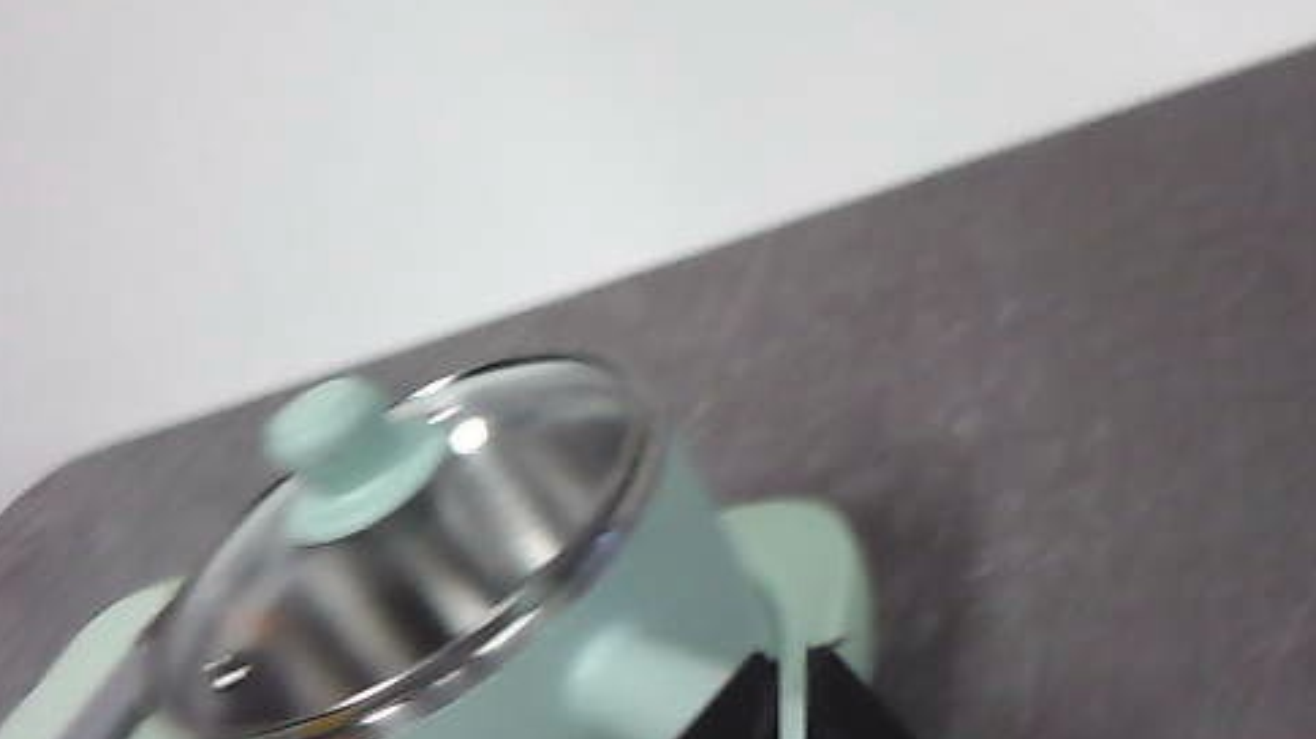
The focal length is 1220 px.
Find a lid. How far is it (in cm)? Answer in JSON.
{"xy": [433, 523], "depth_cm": 34.1}
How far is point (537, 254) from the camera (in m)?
0.852
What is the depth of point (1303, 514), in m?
0.405
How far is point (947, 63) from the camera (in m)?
0.725
